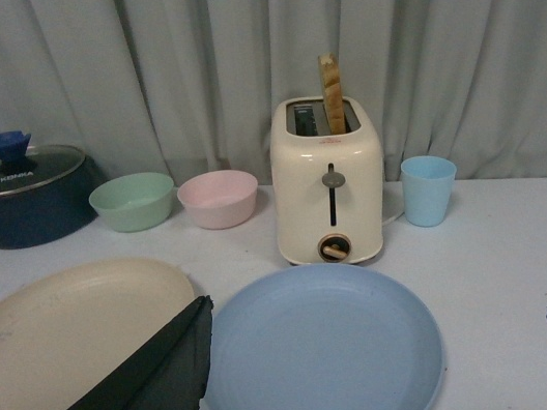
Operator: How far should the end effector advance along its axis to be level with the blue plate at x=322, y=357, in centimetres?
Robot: 19.6 cm
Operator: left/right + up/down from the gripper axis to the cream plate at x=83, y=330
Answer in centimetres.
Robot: Left 27.3 cm and down 26.4 cm
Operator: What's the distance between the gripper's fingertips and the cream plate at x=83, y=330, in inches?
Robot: 17.6 in
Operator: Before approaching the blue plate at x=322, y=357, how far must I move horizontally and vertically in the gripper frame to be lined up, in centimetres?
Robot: Left 1.7 cm and down 25.8 cm
